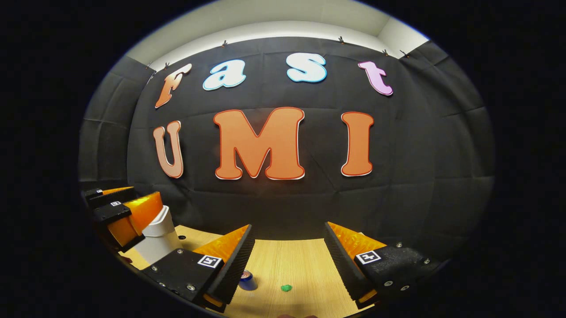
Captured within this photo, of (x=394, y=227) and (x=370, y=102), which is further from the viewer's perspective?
(x=394, y=227)

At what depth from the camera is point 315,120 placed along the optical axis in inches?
19.07

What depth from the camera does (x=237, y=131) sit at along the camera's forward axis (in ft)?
1.609

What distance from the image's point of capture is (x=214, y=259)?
0.063 meters

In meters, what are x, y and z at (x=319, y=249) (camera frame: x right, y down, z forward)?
(0.151, 0.425, 0.489)

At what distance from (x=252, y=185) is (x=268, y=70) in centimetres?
55.1

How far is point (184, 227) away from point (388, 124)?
4.004 ft

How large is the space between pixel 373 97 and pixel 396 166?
1.218 feet

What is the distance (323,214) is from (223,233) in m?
0.498

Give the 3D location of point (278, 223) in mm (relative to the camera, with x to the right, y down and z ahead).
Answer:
(-25, 291, 551)

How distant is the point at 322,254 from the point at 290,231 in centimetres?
18.9

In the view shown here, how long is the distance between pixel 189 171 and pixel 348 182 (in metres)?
0.679

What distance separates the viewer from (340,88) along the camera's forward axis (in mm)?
476

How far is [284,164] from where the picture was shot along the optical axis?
0.499 m

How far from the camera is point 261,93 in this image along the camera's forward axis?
0.486 meters

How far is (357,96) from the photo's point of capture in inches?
18.76

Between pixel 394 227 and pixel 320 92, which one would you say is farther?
pixel 394 227

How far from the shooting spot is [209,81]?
496mm

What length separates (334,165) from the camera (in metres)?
0.503

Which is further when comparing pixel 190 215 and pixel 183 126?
pixel 190 215

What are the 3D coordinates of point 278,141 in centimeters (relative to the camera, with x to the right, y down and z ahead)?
(-2.0, -8.8, 48.9)
